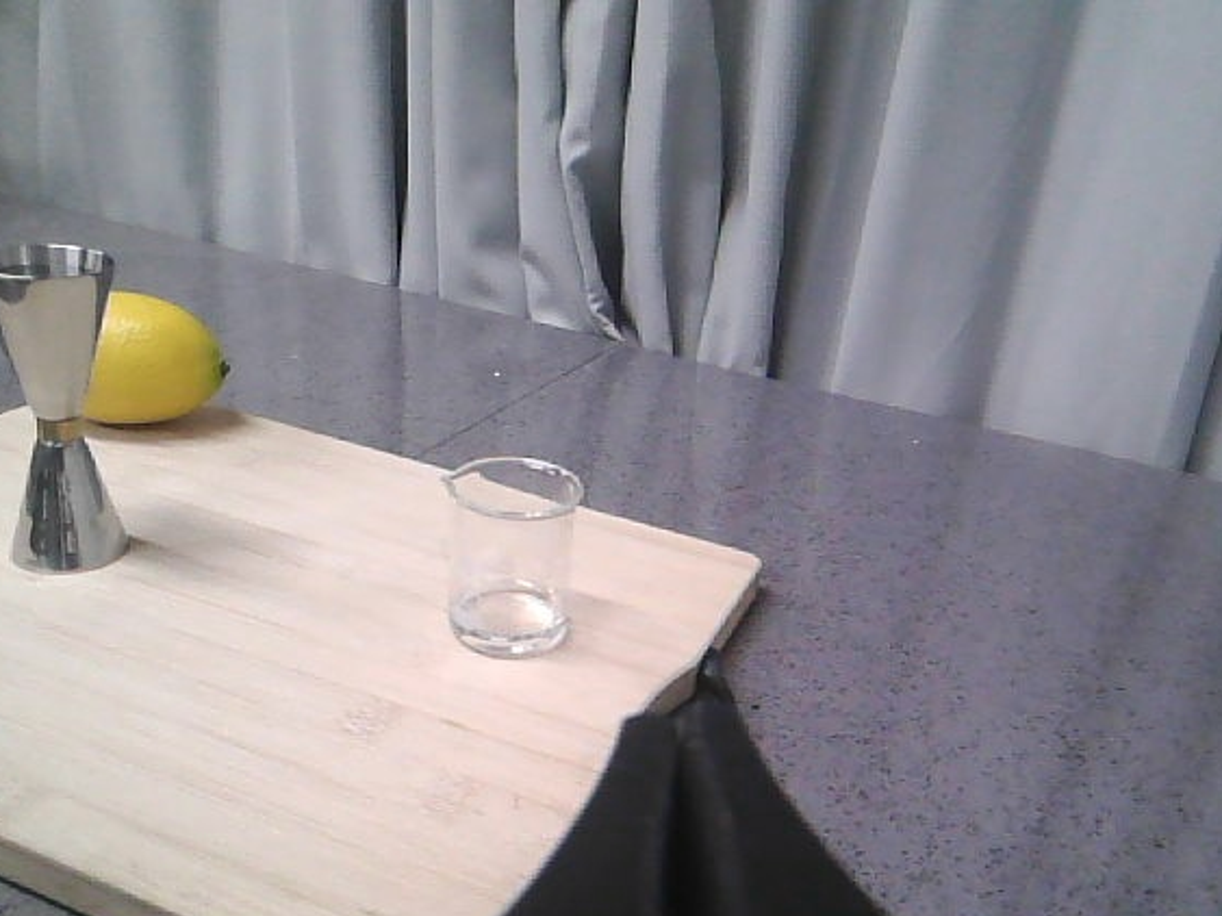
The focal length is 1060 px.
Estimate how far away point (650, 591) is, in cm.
44.5
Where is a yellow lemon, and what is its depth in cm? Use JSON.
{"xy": [161, 367], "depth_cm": 50.0}
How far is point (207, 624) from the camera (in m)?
0.384
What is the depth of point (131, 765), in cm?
31.3
